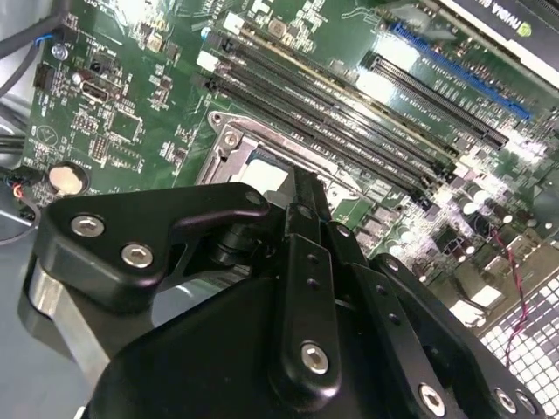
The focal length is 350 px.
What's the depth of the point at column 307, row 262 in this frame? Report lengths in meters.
about 0.090 meters
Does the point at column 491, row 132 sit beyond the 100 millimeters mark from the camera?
yes
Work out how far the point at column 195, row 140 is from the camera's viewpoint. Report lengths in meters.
about 0.207 meters
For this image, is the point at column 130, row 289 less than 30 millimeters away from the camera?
no
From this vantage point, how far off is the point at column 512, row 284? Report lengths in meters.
about 0.222 meters
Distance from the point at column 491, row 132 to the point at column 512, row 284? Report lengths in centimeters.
about 10.3 centimeters
